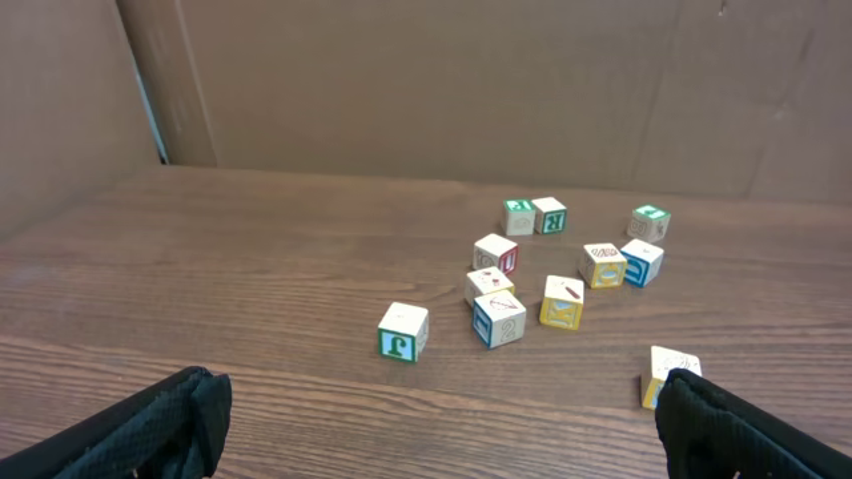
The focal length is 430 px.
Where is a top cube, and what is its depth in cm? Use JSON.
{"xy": [648, 221], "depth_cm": 45.8}
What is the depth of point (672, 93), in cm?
52.8
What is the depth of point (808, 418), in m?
0.28
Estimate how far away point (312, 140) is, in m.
0.67
